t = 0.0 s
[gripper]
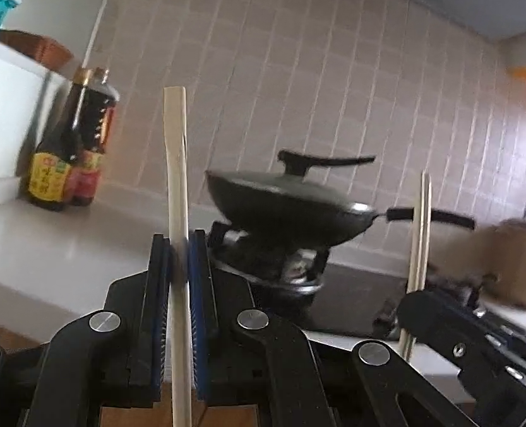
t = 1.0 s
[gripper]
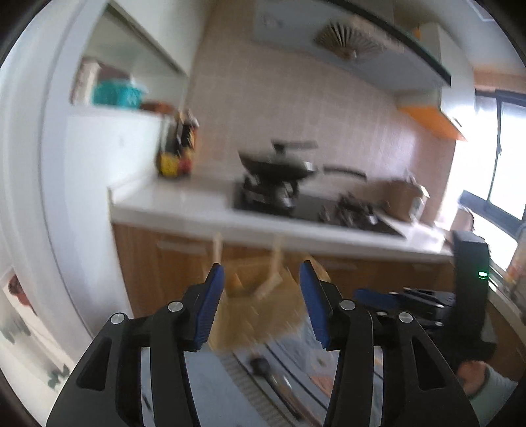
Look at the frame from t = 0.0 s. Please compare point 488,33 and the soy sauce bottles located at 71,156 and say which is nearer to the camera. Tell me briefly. I'd say the soy sauce bottles located at 71,156.
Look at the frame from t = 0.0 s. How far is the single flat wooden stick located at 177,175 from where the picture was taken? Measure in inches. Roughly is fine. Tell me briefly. It's 4 inches away.
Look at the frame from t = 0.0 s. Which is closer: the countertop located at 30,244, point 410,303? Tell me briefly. The closer one is point 410,303.
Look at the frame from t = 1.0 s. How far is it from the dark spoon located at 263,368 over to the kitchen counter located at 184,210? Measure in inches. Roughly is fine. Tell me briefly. About 16 inches apart.
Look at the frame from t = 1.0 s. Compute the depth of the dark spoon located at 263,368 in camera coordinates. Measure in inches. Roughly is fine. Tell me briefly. About 10 inches from the camera.
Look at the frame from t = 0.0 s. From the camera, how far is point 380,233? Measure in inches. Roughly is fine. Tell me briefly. 41 inches or so.
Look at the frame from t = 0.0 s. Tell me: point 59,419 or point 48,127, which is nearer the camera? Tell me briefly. It looks like point 59,419 is nearer.
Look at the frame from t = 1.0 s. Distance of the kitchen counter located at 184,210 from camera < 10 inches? nope
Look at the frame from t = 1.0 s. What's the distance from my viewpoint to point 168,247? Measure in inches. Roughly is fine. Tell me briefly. I'd estimate 20 inches.
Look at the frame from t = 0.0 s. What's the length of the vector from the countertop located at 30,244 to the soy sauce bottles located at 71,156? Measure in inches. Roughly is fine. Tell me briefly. roughly 9 inches
